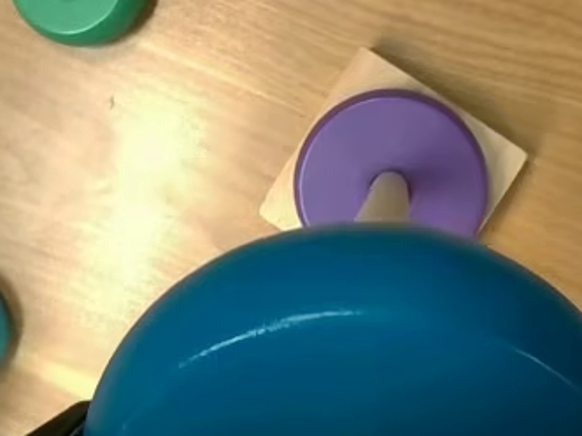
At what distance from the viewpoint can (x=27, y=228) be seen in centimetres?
33.5

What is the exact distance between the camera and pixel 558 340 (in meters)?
0.067

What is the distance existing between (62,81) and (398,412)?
0.289 meters

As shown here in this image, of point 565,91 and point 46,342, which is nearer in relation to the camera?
point 565,91

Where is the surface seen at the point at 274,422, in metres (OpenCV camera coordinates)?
(-0.001, 0.021, 0.069)

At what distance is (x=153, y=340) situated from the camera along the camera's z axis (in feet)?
0.241

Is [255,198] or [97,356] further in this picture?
[97,356]

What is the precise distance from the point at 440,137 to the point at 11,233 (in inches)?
8.21

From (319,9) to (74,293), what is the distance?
6.93 inches

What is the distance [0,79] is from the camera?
0.325 meters

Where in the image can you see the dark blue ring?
[365, 380]

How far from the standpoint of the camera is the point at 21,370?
1.143 ft

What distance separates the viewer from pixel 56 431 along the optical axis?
0.083 m

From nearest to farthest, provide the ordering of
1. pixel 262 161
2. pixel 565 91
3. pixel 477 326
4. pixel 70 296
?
pixel 477 326
pixel 565 91
pixel 262 161
pixel 70 296

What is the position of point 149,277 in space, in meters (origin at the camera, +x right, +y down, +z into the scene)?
(-0.065, 0.028, 0.329)

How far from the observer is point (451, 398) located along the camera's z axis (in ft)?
0.217

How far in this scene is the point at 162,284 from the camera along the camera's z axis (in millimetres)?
328
